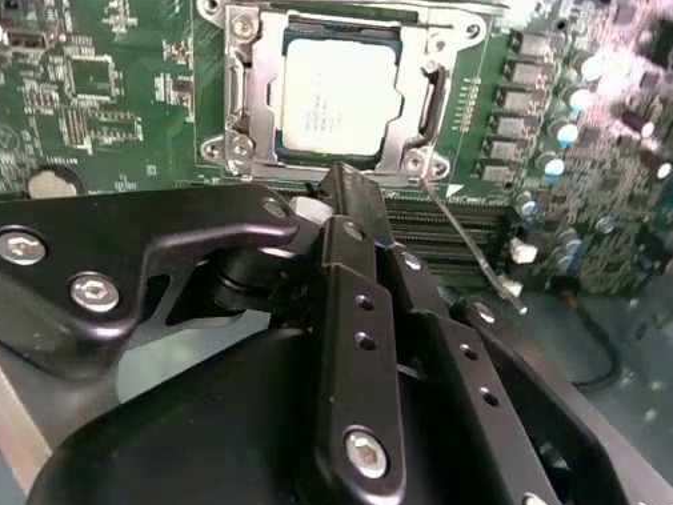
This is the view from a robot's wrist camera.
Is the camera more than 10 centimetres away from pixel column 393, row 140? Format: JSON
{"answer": true}
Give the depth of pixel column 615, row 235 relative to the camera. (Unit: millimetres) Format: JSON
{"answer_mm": 248}
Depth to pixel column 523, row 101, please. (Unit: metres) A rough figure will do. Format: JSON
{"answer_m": 0.20}
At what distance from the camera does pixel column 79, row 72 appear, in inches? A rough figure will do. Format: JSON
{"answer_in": 7}
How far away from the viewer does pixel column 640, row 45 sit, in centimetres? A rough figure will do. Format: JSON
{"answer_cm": 20}
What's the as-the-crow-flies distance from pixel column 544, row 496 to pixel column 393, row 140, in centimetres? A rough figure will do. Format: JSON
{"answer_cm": 15}
